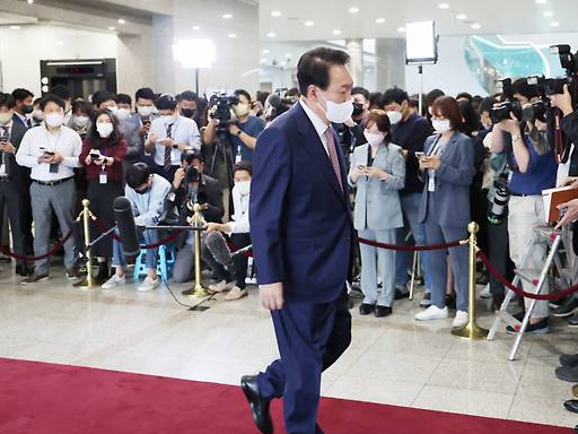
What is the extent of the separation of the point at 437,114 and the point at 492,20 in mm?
14628

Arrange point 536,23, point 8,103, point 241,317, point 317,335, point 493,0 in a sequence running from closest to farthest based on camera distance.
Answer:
point 317,335
point 241,317
point 8,103
point 493,0
point 536,23

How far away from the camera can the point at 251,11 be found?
15.7m

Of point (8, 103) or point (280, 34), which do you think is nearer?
point (8, 103)

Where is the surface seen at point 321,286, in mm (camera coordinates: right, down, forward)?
(137, 294, 3213)

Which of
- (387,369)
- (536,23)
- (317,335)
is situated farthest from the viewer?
(536,23)

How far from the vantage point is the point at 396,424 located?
12.6ft

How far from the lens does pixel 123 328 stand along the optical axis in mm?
5911

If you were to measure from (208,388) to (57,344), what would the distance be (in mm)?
1624

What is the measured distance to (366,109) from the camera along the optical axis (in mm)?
7875

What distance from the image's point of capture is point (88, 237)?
746 cm

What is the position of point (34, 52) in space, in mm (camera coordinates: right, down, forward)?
(-4788, -3092, 14445)

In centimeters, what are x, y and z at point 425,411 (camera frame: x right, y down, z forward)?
(73, 104, 402)

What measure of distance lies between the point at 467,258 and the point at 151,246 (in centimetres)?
287

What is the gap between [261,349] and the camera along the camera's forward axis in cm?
527

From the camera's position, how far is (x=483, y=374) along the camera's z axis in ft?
15.3

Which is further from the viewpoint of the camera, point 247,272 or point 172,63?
point 172,63

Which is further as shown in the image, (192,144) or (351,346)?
(192,144)

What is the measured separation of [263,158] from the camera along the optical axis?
315 cm

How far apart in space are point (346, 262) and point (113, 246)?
15.5 feet

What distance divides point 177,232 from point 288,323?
4.08m

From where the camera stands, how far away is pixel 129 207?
20.5 feet

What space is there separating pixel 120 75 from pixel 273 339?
28.4 ft
